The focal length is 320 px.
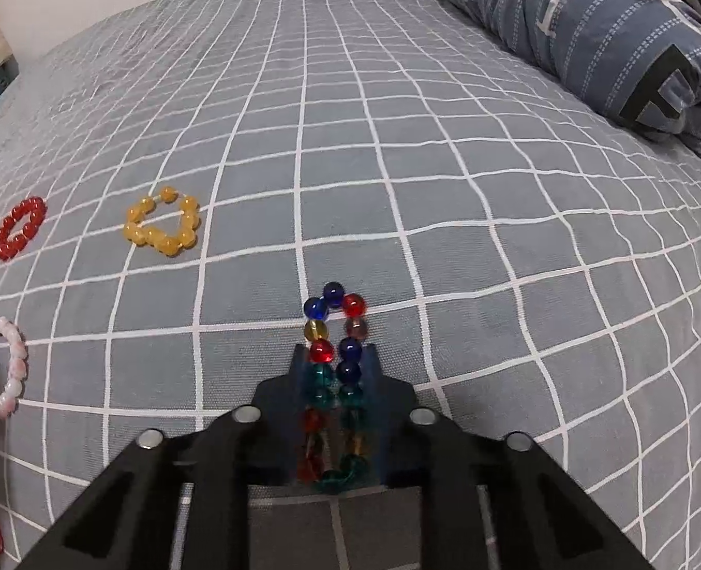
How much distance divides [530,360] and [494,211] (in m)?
0.082

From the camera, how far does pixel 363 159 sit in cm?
18.3

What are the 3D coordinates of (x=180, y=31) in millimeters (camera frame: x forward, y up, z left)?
(426, 518, 343)

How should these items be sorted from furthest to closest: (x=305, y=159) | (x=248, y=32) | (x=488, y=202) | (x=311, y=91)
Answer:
(x=248, y=32) > (x=311, y=91) > (x=305, y=159) > (x=488, y=202)

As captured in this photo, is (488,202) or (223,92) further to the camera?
(223,92)

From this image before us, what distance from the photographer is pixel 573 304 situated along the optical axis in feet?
0.434

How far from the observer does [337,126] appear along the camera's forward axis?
204mm

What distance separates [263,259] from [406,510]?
4.94 inches

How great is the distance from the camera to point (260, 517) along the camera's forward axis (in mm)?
93

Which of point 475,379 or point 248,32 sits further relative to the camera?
point 248,32

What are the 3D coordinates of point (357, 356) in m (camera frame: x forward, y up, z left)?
(0.117, -0.027, -0.003)

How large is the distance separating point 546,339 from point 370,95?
8.85 inches

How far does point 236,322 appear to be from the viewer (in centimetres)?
13.0

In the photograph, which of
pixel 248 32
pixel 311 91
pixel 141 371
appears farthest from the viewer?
pixel 248 32

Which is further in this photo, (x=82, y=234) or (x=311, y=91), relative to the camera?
(x=311, y=91)

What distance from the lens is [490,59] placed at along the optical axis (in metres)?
0.321

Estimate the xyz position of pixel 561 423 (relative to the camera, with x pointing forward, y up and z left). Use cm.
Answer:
(10.7, -6.1, -9.2)

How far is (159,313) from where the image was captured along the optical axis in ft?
0.430

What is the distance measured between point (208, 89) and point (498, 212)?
0.300 metres

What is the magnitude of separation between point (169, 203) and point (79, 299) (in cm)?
8.1

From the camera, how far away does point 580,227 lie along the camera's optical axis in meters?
0.152

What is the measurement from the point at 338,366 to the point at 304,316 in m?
0.028

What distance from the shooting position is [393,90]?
0.239m
